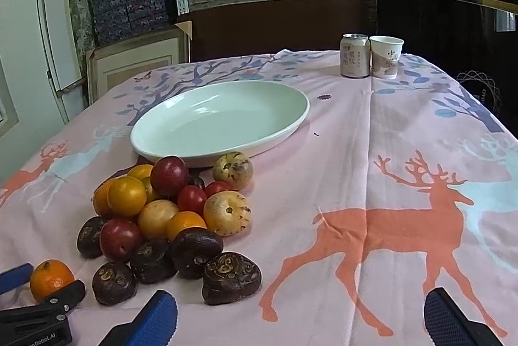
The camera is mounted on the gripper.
what's the camera-frame offset from the can at [354, 46] to the white plate at [199, 125] (left/right, up/down, forward/back)?
A) left by 26 cm, then up by 20 cm, then back by 12 cm
B) right by 26 cm, then up by 20 cm, then back by 12 cm
C) left by 26 cm, then down by 20 cm, then back by 12 cm
D) right by 26 cm, then down by 20 cm, then back by 12 cm
C
From this view, does the dark wrinkled fruit at [232, 278] appear wider than 2 cm?
A) No
B) Yes
B
Which way in the image, up or down, should the robot move the white plate at [199, 125] to put it at the dark wrinkled fruit at [232, 278]?
A) down
B) up
A
